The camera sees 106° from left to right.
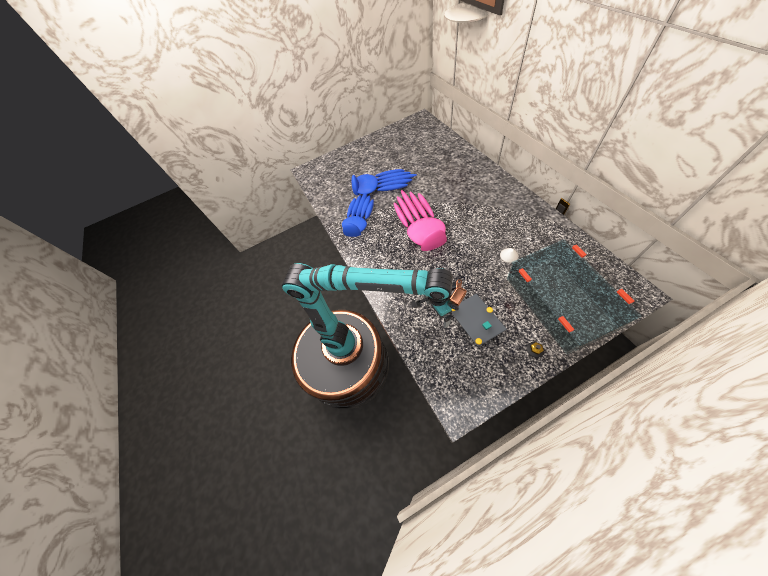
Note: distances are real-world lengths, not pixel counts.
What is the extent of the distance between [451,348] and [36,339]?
2782 millimetres

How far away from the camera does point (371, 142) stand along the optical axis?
2181 mm

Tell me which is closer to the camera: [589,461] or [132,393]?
[589,461]

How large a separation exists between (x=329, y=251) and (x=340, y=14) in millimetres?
1735

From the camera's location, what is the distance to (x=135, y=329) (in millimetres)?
2654

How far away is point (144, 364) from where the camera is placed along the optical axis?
245.8 centimetres

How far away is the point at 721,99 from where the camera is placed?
1.101 m

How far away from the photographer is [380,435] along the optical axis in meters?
1.943

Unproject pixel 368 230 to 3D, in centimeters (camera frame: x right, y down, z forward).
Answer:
(-9.4, -34.7, 174.2)

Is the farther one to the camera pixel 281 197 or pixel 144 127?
pixel 281 197

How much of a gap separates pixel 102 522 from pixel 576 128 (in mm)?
3722

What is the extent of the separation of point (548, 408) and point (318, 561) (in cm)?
161.1

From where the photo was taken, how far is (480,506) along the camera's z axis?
0.624 m

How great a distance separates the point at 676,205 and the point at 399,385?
1.845 m

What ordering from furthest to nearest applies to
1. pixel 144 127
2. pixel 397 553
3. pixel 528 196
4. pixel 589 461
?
pixel 144 127, pixel 528 196, pixel 397 553, pixel 589 461

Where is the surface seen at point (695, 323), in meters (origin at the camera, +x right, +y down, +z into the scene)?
(1.386, 0.158, 1.283)

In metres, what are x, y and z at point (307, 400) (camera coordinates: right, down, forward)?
(-0.564, 0.829, 2.124)

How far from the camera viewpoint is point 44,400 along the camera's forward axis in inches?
72.59

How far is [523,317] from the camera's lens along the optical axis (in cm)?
134.3

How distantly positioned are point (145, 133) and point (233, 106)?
0.591 metres

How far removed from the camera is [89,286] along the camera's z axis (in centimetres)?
263.8

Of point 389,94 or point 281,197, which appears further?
point 281,197

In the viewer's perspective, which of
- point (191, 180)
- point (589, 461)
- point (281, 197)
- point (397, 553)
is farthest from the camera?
point (281, 197)
